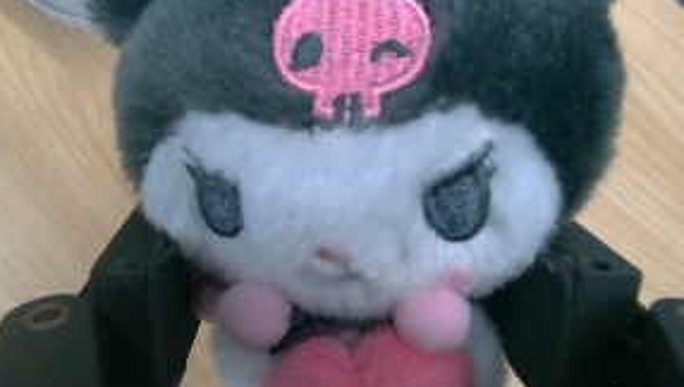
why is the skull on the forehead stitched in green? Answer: It isn't green, it's pink
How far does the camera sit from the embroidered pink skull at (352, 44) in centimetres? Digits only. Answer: 6.2
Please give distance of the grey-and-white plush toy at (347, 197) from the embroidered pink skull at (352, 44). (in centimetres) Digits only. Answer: 1.9
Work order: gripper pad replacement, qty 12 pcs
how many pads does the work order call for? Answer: 12 pcs
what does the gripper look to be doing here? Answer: Grasping or handling a soft toy
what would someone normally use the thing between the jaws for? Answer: Playing, cuddling or decoration
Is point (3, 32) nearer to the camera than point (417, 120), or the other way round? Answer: point (417, 120)
